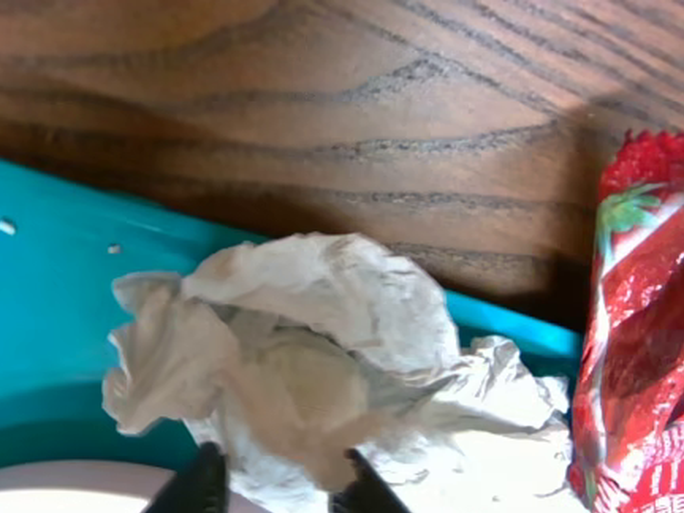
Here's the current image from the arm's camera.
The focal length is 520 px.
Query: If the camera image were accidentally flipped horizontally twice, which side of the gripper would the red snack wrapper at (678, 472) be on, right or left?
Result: Right
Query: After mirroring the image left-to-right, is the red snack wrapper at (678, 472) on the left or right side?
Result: Left
